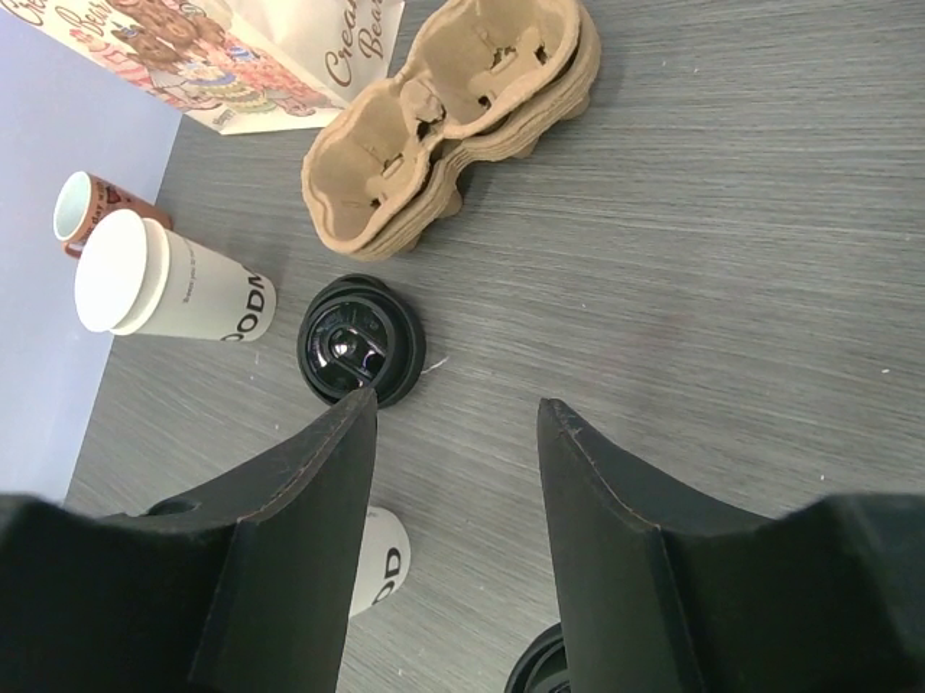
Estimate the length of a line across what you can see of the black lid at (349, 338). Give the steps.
True size ≈ 8.7 cm
Opposite edges: (300, 336), (425, 343)
Apparent size = √((425 - 300)² + (343 - 336)²) = 125 px
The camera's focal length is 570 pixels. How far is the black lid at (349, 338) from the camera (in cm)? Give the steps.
Depth = focal length × true size / apparent size = 570 × 8.7 / 125 = 39.7 cm
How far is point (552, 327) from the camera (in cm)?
35.5
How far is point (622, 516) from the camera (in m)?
0.07
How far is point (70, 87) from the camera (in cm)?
59.5
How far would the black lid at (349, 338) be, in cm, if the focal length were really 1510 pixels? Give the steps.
Depth = focal length × true size / apparent size = 1510 × 8.7 / 125 = 105.1 cm
